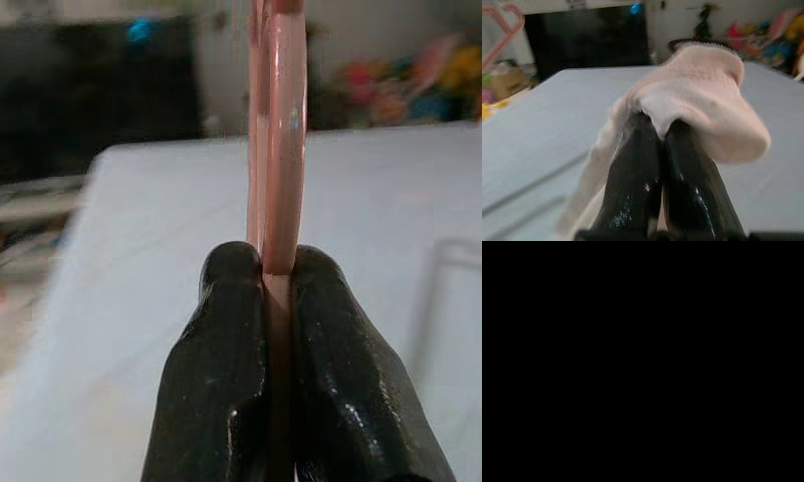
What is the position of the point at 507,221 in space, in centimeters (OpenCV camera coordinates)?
(-14.3, 10.9, 21.9)

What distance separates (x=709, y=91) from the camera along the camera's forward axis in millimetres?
86

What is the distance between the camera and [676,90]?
8.4cm

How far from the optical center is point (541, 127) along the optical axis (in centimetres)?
41.7

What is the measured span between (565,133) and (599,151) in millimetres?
293

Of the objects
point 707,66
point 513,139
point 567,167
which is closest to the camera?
point 707,66

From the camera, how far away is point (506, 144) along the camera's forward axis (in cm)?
36.9

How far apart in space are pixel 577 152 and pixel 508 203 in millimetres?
110

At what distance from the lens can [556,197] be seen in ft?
0.794

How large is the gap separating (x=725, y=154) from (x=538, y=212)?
222 millimetres

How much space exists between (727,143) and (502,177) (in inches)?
12.13

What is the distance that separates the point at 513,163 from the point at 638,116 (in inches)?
11.93

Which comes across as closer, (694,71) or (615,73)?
(694,71)

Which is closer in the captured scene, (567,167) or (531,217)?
(531,217)

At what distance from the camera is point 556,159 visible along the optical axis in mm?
312

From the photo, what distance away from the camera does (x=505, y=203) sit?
0.790ft

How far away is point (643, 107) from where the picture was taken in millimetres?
85

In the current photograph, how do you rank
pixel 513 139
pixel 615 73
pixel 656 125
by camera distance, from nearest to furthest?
1. pixel 656 125
2. pixel 513 139
3. pixel 615 73

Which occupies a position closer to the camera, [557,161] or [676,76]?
[676,76]

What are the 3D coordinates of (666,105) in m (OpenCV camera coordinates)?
(0.009, -0.005, 0.076)

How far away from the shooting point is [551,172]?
284 millimetres

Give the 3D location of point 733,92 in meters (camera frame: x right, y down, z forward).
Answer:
(0.041, -0.012, 0.092)

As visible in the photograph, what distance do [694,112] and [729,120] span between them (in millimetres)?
15
